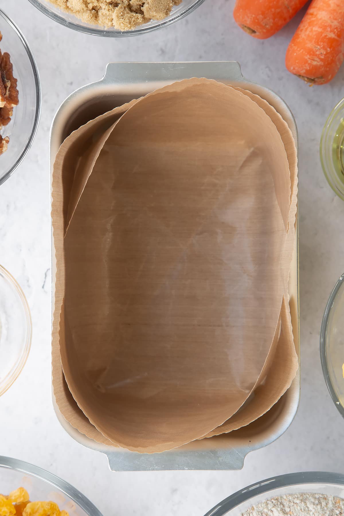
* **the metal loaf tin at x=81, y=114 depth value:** 15.2 in
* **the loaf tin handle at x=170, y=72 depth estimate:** 14.7 in
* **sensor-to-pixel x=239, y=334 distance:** 16.3 in
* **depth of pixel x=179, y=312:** 16.4 in
